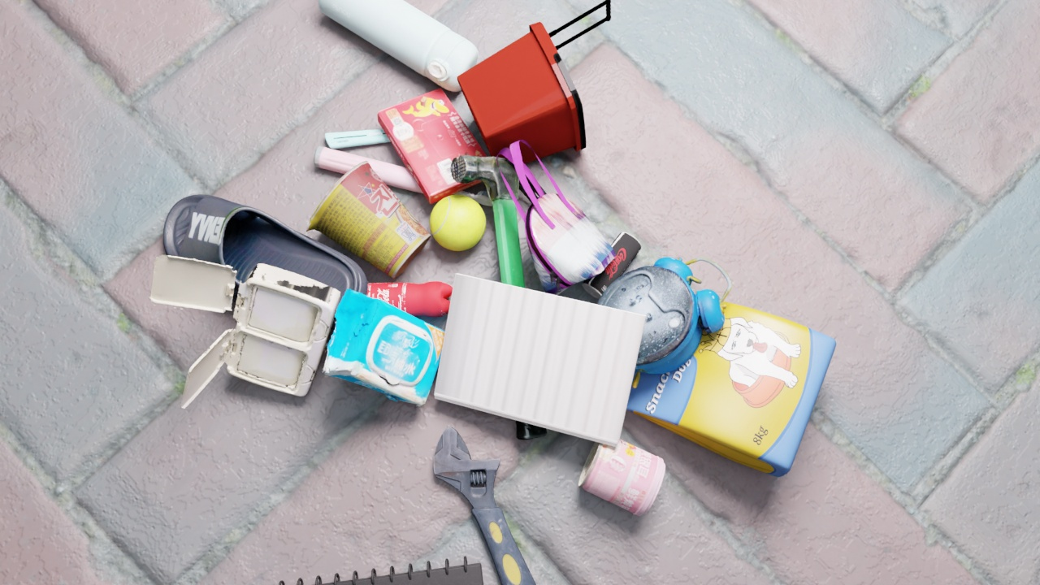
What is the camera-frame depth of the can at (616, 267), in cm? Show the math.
Opposite edges: (633, 236), (594, 300)
Actual span across the view ≈ 8.9 cm
Apparent span = √((633 − 594)² + (300 − 236)²) = 75 px
Focal length ≈ 750 px
Distance = focal length × actual span / apparent span = 750 × 8.9 / 75 = 89.0 cm
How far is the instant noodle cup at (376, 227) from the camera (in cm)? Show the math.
Opposite edges: (331, 190), (413, 255)
Actual span across the view ≈ 12.0 cm
Apparent span = √((413 − 331)² + (255 − 190)²) = 105 px
Distance = focal length × actual span / apparent span = 750 × 12.0 / 105 = 85.7 cm
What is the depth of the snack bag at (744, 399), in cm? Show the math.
Opposite edges: (634, 377), (801, 439)
Actual span across the view ≈ 19.9 cm
Apparent span = √((801 − 634)² + (439 − 377)²) = 178 px
Distance = focal length × actual span / apparent span = 750 × 19.9 / 178 = 83.8 cm
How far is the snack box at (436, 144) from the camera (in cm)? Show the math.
Opposite edges: (404, 101), (463, 189)
Actual span across the view ≈ 12.8 cm
Apparent span = √((463 − 404)² + (189 − 101)²) = 106 px
Distance = focal length × actual span / apparent span = 750 × 12.8 / 106 = 90.6 cm
